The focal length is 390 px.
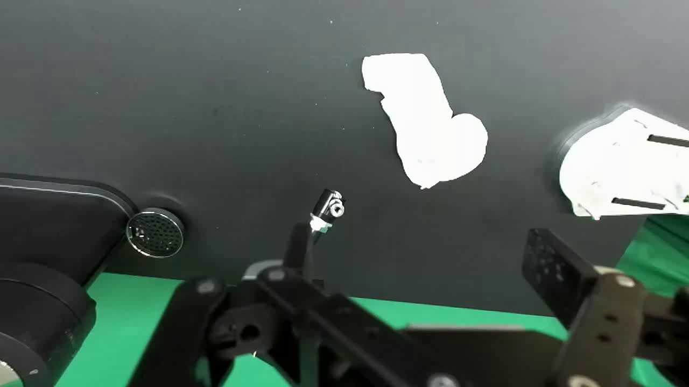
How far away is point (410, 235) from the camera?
708 mm

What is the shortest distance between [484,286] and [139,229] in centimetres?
63.2

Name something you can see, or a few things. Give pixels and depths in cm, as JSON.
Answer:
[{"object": "cloth", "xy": [422, 123], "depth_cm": 60.4}, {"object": "stand", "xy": [325, 207], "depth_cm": 49.3}]

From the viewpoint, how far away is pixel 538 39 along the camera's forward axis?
55.4 centimetres

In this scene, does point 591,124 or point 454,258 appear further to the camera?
point 454,258

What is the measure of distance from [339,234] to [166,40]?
0.398 meters

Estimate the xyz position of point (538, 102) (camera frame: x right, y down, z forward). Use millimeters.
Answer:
(289, -140, 598)

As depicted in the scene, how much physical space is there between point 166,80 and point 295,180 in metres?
0.237

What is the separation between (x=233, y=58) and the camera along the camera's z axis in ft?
1.805

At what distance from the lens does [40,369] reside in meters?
0.411

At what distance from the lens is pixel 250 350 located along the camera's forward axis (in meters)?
0.116

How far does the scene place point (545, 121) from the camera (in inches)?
24.16

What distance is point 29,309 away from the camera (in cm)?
42.4

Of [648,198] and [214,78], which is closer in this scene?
[214,78]

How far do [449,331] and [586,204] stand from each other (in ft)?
2.213

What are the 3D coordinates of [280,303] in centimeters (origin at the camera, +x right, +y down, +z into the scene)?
(-1.7, 2.8, 10.3)

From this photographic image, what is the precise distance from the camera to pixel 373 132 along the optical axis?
610 millimetres

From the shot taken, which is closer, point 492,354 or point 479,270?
point 492,354
